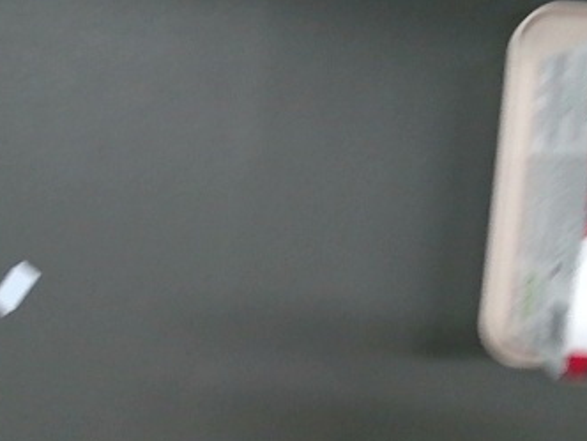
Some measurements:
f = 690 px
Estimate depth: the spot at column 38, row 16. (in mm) Maybe 486 millimetres.
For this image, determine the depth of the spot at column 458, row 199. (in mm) It's 527 millimetres away.
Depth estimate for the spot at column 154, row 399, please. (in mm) It's 515 millimetres away.
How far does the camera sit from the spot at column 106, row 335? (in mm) Roughly 508 millimetres.
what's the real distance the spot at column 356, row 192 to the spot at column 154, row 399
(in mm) Around 219 millimetres, point to point.
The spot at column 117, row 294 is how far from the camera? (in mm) 507 millimetres from the camera.
